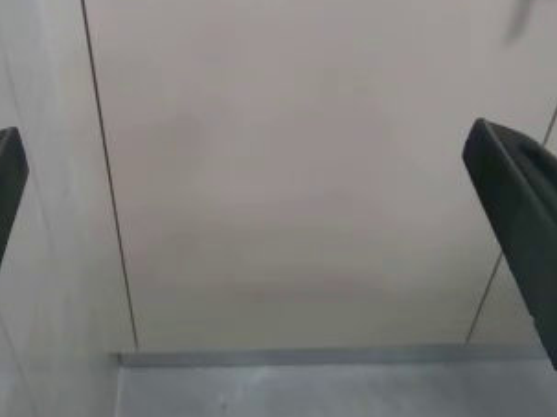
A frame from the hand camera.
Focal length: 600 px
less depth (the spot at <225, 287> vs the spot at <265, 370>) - The spot at <225, 287>
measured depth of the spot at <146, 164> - 0.474 meters
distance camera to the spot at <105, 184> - 0.481 meters
